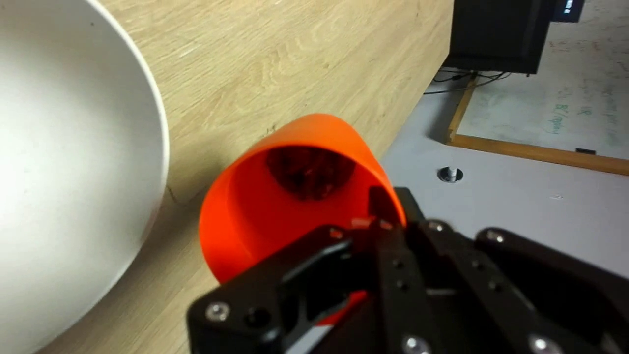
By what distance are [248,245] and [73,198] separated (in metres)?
0.097

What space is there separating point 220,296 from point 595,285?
99 millimetres

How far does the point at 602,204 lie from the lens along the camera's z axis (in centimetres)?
95.5

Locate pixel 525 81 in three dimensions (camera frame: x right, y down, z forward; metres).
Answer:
(0.819, -0.378, 1.419)

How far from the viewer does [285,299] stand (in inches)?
3.80

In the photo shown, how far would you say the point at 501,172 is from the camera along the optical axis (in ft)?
3.504

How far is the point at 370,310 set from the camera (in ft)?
0.291

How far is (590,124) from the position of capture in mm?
1193

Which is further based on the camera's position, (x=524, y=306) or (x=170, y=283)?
(x=170, y=283)

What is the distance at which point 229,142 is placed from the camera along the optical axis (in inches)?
13.21

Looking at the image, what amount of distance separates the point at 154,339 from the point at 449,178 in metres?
0.949

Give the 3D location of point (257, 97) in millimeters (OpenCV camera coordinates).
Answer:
(-59, -80, 359)

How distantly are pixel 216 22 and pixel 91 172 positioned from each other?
0.168 meters

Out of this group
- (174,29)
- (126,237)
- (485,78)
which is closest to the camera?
(126,237)

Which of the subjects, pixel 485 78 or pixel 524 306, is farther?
pixel 485 78

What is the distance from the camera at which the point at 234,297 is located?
0.090m

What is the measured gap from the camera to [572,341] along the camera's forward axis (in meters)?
0.071

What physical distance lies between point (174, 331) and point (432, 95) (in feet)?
4.770

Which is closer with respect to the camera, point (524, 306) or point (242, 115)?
point (524, 306)

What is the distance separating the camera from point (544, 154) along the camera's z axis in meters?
1.086

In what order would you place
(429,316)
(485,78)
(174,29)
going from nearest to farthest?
(429,316) → (174,29) → (485,78)

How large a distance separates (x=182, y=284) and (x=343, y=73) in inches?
13.88

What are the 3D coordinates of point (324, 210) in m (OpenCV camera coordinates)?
(0.004, 0.019, 0.214)
